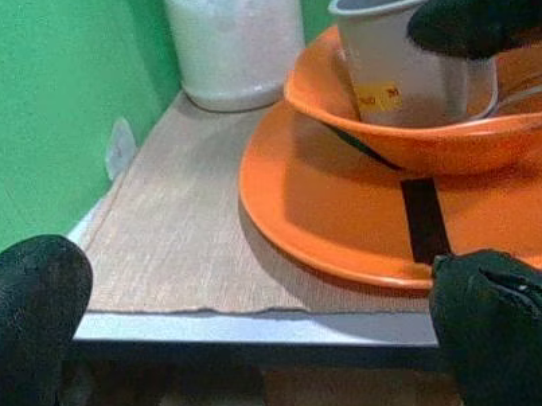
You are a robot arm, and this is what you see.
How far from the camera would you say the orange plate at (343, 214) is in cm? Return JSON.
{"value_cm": 30.1}
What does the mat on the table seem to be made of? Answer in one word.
Fabric
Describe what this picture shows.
A robot or hand-held gripper's black fingers are near an orange plate holding an orange bowl with a mug in it, on a beige mat beside a green wall, with a whitish container behind.
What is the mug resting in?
The mug is in the orange bowl.
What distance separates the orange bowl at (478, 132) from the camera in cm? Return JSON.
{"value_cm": 24.6}
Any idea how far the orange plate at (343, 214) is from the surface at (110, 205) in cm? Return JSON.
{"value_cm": 15.5}
